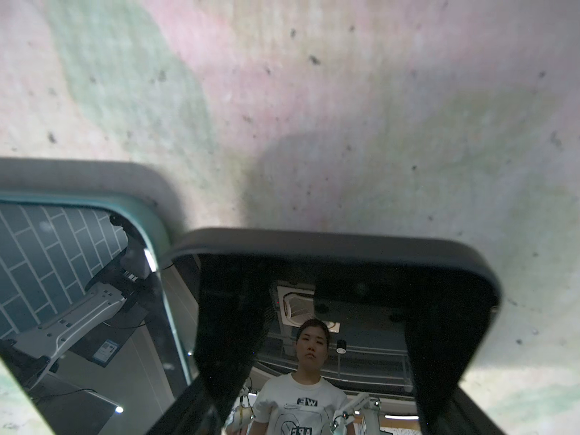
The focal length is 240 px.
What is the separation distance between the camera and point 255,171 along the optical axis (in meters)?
0.070

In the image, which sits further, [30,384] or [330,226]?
[30,384]

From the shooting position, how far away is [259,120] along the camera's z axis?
6.6 cm

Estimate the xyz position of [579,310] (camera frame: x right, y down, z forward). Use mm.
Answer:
(98, 29, 71)

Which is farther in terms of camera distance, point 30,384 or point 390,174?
point 30,384

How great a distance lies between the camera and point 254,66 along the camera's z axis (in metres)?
0.062

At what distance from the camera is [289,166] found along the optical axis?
2.70 inches

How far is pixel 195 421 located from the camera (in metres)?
0.062

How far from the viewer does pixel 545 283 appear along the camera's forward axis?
6.9 cm

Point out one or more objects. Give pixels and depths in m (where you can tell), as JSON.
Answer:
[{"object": "table", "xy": [377, 94], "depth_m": 0.059}, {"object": "teal phone", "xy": [58, 282], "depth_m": 0.084}, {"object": "black phone", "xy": [359, 245]}]

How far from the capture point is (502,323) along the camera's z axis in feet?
0.252

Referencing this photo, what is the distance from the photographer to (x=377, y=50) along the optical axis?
5.6 centimetres

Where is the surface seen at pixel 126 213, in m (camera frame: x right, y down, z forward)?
(-0.041, -0.001, 0.068)

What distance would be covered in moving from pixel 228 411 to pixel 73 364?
71 millimetres

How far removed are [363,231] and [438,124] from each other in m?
0.033

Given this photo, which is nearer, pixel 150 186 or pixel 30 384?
pixel 150 186

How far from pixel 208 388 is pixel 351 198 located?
0.063m

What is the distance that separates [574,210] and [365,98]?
0.219ft
